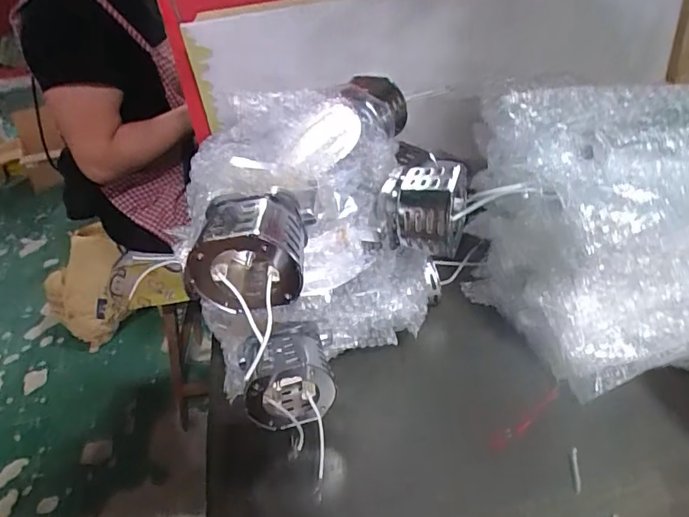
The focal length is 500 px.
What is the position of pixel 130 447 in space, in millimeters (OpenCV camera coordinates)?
(-580, 512, 1358)

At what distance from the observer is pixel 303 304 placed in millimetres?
312

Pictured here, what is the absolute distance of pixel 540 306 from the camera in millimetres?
336

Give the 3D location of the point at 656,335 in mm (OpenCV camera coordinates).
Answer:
(204, 50, 327)

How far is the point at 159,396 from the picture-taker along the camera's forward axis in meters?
1.404

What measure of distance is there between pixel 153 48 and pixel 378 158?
0.811m

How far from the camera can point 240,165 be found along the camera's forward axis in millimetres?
268

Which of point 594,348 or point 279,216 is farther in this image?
point 594,348

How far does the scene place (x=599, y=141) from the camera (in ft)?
0.886

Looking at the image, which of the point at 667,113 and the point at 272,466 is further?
the point at 272,466

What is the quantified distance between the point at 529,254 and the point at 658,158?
9.7 centimetres

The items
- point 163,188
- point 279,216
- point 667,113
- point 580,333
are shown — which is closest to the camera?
point 279,216

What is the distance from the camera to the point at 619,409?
33.3 centimetres

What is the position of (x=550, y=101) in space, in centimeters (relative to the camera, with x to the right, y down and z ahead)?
(11.4, -8.6, 27.6)

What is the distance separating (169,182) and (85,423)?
851mm

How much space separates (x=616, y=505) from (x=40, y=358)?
1.882 metres

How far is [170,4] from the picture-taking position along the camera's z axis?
0.518 metres

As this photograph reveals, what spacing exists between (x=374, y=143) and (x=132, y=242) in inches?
34.09

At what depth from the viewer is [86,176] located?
0.987 meters

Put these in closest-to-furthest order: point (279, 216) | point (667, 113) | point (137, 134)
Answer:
point (279, 216)
point (667, 113)
point (137, 134)

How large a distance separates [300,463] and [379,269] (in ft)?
0.447

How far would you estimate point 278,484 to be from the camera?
1.034ft

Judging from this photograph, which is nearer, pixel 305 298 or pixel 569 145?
pixel 569 145
